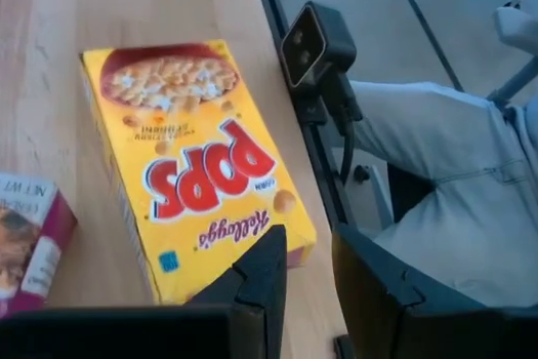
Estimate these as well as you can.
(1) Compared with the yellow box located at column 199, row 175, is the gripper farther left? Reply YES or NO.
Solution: NO
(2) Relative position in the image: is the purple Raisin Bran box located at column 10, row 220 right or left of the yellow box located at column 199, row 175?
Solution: left
